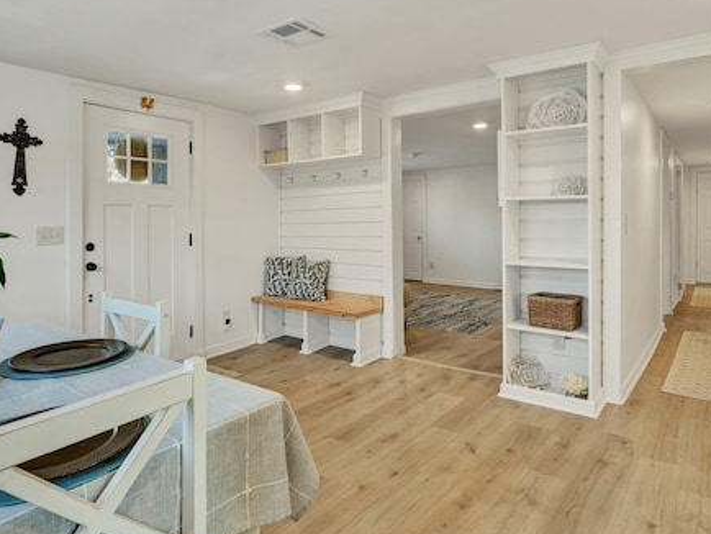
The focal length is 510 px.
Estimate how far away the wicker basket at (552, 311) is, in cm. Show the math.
Edges: (527, 309), (582, 314)
Actual size ≈ 35.7 cm
Size in pixels = √((582 - 527)² + (314 - 309)²) = 55 px
Distance from the camera = focal length × actual size / size in pixels = 510 × 35.7 / 55 = 331.0 cm
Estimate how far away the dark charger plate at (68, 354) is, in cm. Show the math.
Edges: (8, 365), (130, 346)
Actual size ≈ 40.6 cm
Size in pixels = √((130 - 8)² + (365 - 346)²) = 123 px
Distance from the camera = focal length × actual size / size in pixels = 510 × 40.6 / 123 = 168.3 cm
